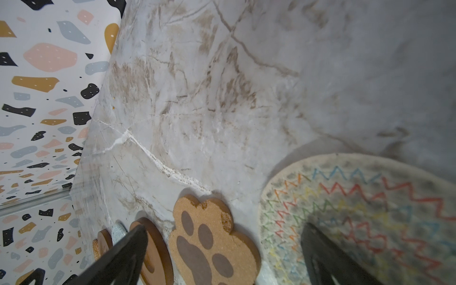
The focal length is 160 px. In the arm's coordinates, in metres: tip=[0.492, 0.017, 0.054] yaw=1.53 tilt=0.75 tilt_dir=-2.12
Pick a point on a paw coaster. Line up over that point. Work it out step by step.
Paw coaster: at (216, 255)
Spot straight below the gripper: (252, 206)
Error right in the image ~ -0.033 m
Error up in the image ~ -0.053 m
Image right, in the arm's axes = (cos(yaw), sin(yaw)) = (cos(1.53), sin(1.53)) = (0.041, 0.999)
Image up, in the arm's axes = (-sin(yaw), cos(yaw)) = (-0.999, 0.041)
Move = error right * image right + error up * image up = -0.033 * (0.041, 0.999) + (-0.053) * (-0.999, 0.041) = (0.052, -0.035) m
New position = tip + move = (0.492, 0.017) + (0.052, -0.035) = (0.544, -0.018) m
Length of the move = sqrt(0.052**2 + (-0.035)**2) = 0.063 m
Lined up before moving (within 0.02 m)? 0.063 >= 0.02, so no
